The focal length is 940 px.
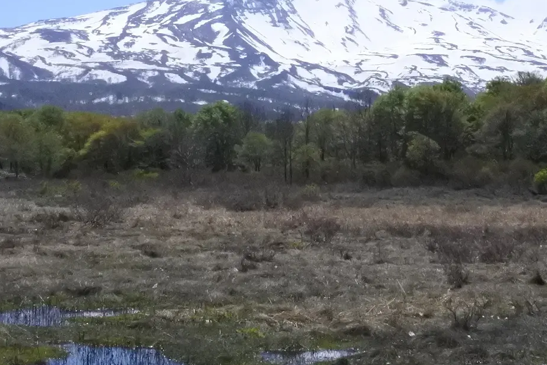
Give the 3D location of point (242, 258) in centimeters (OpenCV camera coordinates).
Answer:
(-91, 226, 2780)

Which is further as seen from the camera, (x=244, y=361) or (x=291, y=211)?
(x=291, y=211)

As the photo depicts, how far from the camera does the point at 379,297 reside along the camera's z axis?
70.7 feet

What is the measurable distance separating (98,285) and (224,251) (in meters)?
7.88

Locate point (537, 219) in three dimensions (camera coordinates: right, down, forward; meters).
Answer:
(12.26, 1.69, 43.22)

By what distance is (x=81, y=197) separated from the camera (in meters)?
52.9

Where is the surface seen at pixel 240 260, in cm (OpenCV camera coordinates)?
(-99, 230, 2793)

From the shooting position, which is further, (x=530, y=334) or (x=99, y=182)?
(x=99, y=182)

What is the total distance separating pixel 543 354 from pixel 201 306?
7.75 m

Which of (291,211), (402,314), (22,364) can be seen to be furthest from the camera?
(291,211)

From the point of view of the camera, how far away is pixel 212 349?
16.5m

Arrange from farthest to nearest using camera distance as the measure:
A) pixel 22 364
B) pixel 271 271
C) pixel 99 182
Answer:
pixel 99 182
pixel 271 271
pixel 22 364

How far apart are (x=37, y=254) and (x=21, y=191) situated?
35013 mm

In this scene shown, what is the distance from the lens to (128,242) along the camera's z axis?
32.6 metres

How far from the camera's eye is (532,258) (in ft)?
90.8

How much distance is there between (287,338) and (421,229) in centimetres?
2069

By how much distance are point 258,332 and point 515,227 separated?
72.4 ft

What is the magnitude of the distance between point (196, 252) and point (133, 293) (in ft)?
25.4

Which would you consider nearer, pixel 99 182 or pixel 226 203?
pixel 226 203

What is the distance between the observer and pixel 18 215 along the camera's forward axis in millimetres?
41649

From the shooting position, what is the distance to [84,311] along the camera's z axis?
67.3 feet

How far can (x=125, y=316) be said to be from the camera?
774 inches

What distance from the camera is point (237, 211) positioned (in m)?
48.1
